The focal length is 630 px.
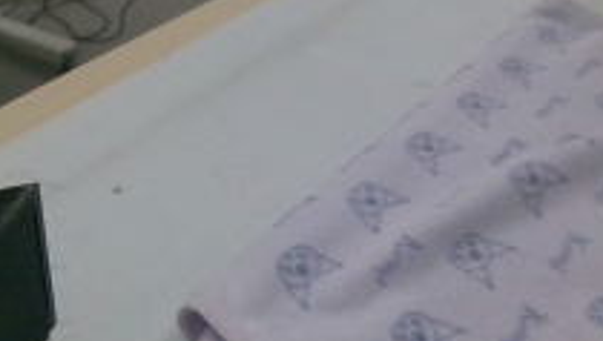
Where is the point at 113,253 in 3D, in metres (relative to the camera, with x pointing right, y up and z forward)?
(-0.092, -0.041, 0.303)

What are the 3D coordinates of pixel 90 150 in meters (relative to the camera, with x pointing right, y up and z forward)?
(-0.127, 0.012, 0.371)

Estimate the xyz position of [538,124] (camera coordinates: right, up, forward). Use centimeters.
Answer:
(14.0, 2.7, 37.3)

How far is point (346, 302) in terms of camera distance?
0.896 ft

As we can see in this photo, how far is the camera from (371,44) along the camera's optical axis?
1.526ft

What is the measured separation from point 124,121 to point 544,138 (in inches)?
9.98

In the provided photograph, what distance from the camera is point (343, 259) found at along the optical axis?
292 mm

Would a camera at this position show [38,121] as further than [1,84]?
No

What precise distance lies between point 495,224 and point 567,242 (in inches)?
1.32

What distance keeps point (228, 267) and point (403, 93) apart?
0.183 metres

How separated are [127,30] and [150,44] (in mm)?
1540

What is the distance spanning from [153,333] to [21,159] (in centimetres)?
16.4

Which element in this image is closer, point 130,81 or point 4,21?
point 130,81

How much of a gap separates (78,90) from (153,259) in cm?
19.6

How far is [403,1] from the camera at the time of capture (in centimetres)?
52.0

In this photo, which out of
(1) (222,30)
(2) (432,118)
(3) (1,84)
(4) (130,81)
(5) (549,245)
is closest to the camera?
(5) (549,245)

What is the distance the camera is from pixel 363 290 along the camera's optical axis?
27.9 cm

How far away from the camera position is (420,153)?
1.143 feet

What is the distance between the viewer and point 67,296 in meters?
0.282

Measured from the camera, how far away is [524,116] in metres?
0.379

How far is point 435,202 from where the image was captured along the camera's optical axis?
0.318 metres

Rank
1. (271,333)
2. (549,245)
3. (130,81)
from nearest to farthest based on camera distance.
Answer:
(271,333) → (549,245) → (130,81)

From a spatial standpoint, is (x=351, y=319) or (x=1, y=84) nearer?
(x=351, y=319)
